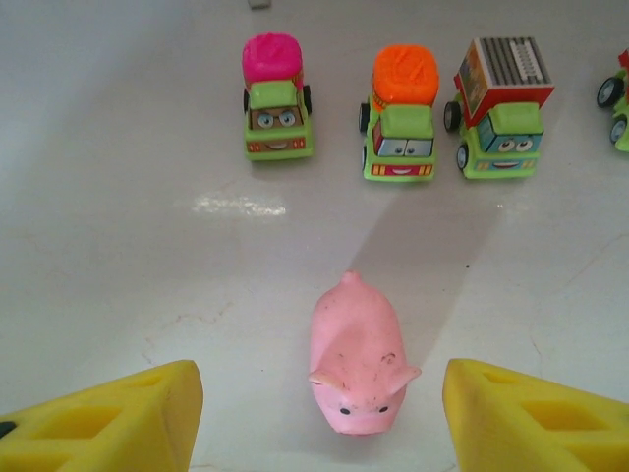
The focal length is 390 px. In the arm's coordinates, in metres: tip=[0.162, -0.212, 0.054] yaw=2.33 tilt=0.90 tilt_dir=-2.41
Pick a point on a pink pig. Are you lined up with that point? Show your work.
Pink pig: pixel (356, 366)
Where the gripper would land if it went straight down: (319, 386)
Offset right in the picture: about 0.010 m
Offset up in the picture: about 0.005 m
Picture right, in the arm's axes = (cos(yaw), sin(yaw)) = (cos(2.33), sin(2.33)) = (-0.688, 0.725)
Picture up, in the arm's axes = (-sin(yaw), cos(yaw)) = (-0.725, -0.688)
Move = offset right * picture right + offset up * picture up = 0.010 * (-0.688, 0.725) + 0.005 * (-0.725, -0.688) = (-0.011, 0.004) m
Goal = tip + move = (0.162, -0.212) + (-0.011, 0.004) = (0.151, -0.208) m
Distance to move = sqrt((-0.011)^2 + 0.004^2) = 0.012 m
Lined up (within 0.02 m)? 0.012 < 0.02, so yes
